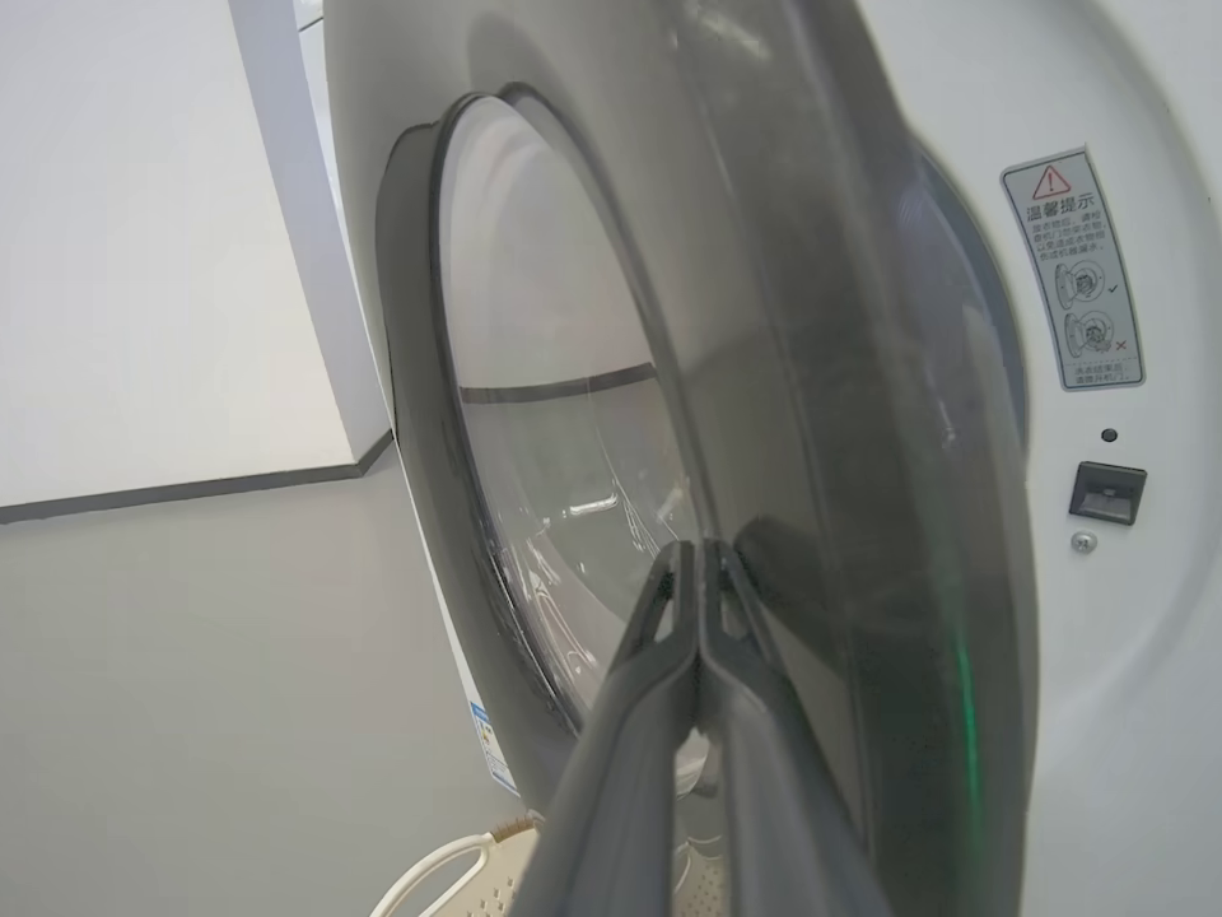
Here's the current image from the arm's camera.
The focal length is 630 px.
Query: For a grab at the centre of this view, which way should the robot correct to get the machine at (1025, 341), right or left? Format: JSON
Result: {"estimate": "right"}
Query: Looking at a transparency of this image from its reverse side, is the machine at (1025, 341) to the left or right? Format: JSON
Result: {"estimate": "left"}
